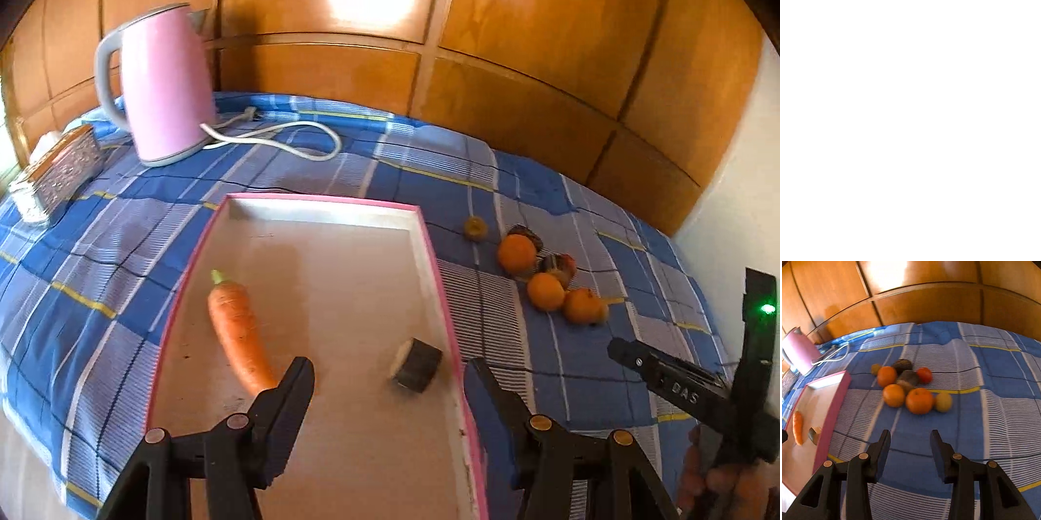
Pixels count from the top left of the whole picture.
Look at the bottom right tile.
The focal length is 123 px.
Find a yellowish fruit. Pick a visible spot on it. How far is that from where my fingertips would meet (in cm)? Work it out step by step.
Where the fingertips would meet: at (910, 433), depth ≈ 12.9 cm
Yellowish fruit: at (943, 402), depth ≈ 16.5 cm
Ahead = object depth − fingertip depth = 16.5 − 12.9 = 3.6 cm
Right of the fingertips ≈ 4.6 cm
Down from the fingertips ≈ -3.4 cm
Total distance = √(ahead² + right² + down²) = √(3.6² + 4.6² + (-3.4)²) = 6.8 cm
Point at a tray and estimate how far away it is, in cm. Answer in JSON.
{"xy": [833, 408], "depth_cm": 20.1}
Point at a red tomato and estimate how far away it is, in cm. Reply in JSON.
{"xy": [924, 375], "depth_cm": 20.2}
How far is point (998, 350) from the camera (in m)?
0.226
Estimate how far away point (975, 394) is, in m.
0.170
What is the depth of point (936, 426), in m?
0.163
